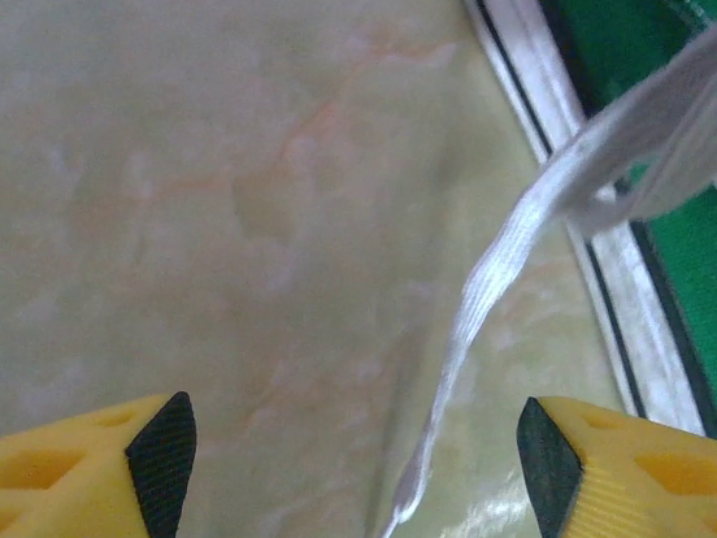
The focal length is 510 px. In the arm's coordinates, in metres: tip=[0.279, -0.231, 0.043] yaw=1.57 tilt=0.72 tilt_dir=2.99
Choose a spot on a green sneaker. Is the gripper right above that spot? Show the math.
Green sneaker: pixel (703, 256)
Spot straight below the gripper: (342, 375)
Error right in the picture ≈ 0.071 m
Error up in the picture ≈ 0.026 m
Picture right, in the arm's axes = (cos(yaw), sin(yaw)) = (cos(1.57), sin(1.57)) = (0.001, 1.000)
Picture up, in the arm's axes = (-sin(yaw), cos(yaw)) = (-1.000, 0.001)
Move = error right * picture right + error up * picture up = 0.071 * (0.001, 1.000) + 0.026 * (-1.000, 0.001) = (-0.026, 0.071) m
New position = tip + move = (0.279, -0.231) + (-0.026, 0.071) = (0.253, -0.160) m
Length of the move = sqrt((-0.026)^2 + 0.071^2) = 0.076 m
Lined up (within 0.02 m)? 0.076 >= 0.02, so no
